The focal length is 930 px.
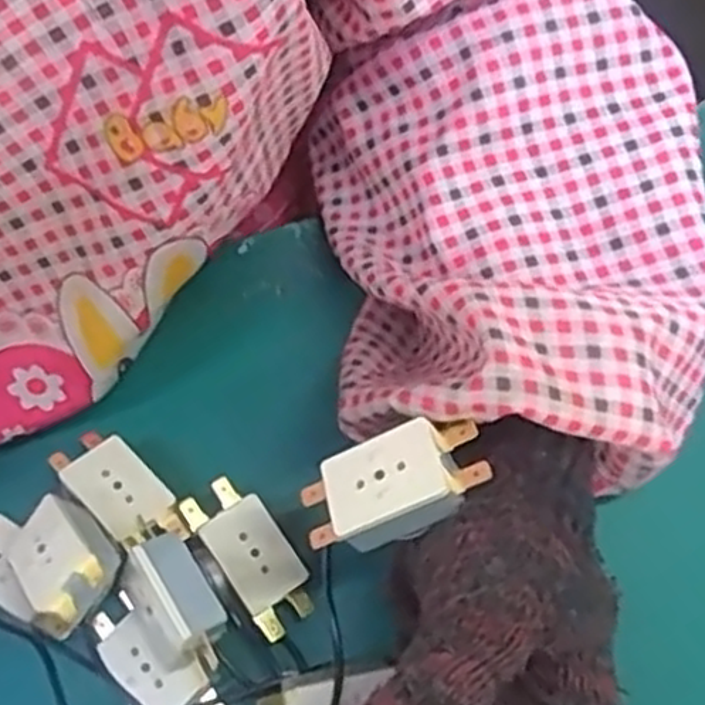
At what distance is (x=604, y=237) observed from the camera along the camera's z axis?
337 millimetres

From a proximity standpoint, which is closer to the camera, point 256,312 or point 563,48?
point 563,48

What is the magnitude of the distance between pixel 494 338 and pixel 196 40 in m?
0.122

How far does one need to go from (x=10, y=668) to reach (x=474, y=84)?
0.946ft

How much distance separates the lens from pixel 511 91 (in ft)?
1.102

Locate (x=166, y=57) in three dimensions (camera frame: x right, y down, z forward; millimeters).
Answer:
(-54, -85, 267)

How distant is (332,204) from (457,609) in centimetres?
18.9

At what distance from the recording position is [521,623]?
9.99 inches

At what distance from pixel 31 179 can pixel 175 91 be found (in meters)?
0.061

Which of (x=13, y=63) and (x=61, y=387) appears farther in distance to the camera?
(x=61, y=387)

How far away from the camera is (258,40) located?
0.265 metres

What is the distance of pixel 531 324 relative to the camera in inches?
11.54

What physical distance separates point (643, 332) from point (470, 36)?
0.413 feet

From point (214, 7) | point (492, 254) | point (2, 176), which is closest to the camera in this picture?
point (214, 7)

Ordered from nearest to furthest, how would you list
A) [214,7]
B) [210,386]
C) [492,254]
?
[214,7] → [492,254] → [210,386]

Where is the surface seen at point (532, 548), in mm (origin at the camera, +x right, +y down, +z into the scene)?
(52, 57, 269)

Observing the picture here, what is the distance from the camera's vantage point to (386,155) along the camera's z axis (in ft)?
1.183

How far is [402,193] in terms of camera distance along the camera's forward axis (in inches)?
14.08

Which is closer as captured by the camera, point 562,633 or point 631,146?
point 562,633

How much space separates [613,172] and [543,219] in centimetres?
3.0

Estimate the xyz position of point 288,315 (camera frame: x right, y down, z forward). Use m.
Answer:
(-0.027, -0.015, 0.387)

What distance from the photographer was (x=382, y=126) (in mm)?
364

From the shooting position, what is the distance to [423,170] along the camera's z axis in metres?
0.345
